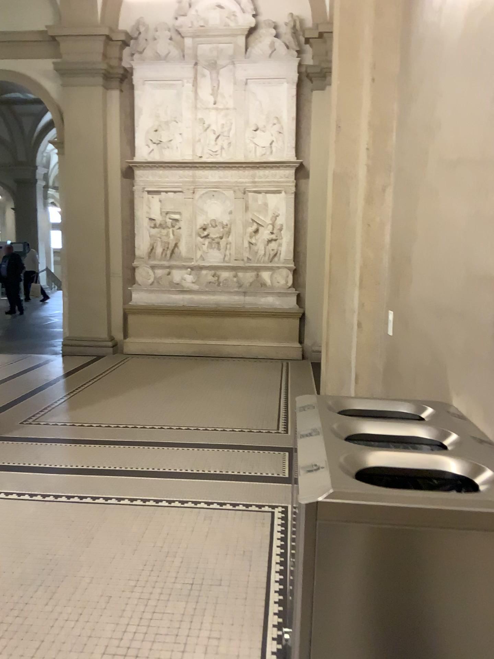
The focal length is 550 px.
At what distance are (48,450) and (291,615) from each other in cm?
268

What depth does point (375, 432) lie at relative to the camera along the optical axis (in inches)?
67.9

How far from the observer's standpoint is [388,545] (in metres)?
1.19

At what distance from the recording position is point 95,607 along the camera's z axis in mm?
2393

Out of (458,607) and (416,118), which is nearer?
(458,607)

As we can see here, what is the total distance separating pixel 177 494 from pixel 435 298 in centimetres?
211

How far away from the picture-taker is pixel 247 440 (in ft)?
14.7

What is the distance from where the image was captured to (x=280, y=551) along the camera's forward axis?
2807 mm

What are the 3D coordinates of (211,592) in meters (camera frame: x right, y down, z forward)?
(-0.17, 1.21, 2.51)

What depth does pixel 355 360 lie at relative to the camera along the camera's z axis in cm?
360

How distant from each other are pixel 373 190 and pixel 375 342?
944 millimetres

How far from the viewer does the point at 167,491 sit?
11.7 feet

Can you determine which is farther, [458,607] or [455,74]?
[455,74]

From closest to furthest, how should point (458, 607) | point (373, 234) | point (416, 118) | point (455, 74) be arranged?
point (458, 607), point (455, 74), point (416, 118), point (373, 234)

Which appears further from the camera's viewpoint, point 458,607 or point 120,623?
point 120,623

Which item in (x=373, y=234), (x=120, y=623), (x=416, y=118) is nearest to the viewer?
(x=120, y=623)

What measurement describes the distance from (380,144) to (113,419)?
318 centimetres

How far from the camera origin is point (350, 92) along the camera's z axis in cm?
345

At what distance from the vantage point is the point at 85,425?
4.74 meters

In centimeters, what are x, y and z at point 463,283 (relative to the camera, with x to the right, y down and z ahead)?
(75, -15, 191)

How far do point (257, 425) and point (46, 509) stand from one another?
1979mm

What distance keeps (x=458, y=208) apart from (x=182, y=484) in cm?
253

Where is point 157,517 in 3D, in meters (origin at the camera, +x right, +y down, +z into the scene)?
(-0.54, 1.12, 3.23)
